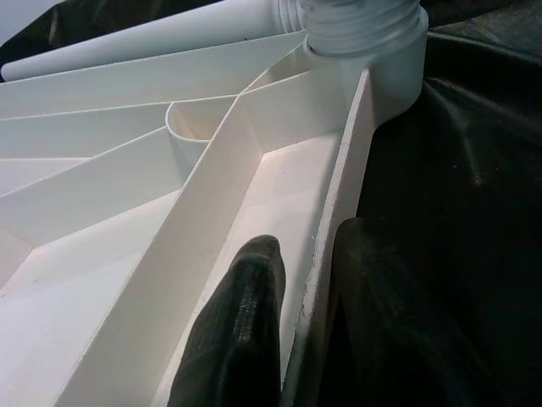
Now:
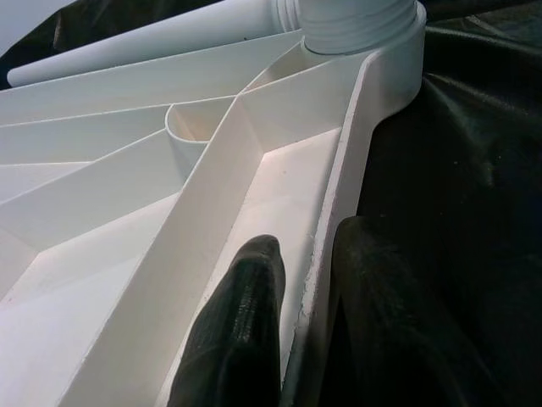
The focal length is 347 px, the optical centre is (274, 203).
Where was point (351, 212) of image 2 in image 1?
[352, 213]
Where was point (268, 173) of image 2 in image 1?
[268, 173]
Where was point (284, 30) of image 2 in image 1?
[285, 31]
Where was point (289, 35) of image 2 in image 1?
[291, 35]
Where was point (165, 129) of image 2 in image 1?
[165, 127]
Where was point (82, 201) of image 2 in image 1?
[80, 198]
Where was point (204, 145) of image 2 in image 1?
[205, 144]
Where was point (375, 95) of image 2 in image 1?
[377, 97]
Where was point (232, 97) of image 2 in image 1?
[233, 97]
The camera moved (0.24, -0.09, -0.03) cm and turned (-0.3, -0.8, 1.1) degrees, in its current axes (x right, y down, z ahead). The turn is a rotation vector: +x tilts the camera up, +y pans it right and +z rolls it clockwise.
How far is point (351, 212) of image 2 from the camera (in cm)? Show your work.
In image 1: (352, 213)
Lens distortion: small
Without the rotation = (352, 213) rotated by (0.3, 0.8, -1.1) degrees = (357, 210)
Disparity in x = 357 − 351 = 6 px, too small to triangulate
Depth ≈ 12.1 cm
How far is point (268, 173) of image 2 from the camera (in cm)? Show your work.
In image 1: (268, 173)
Lens distortion: small
Without the rotation = (268, 173) rotated by (0.3, 0.8, -1.1) degrees = (272, 171)
Disparity in x = 272 − 268 = 4 px, too small to triangulate
Depth ≈ 18.0 cm
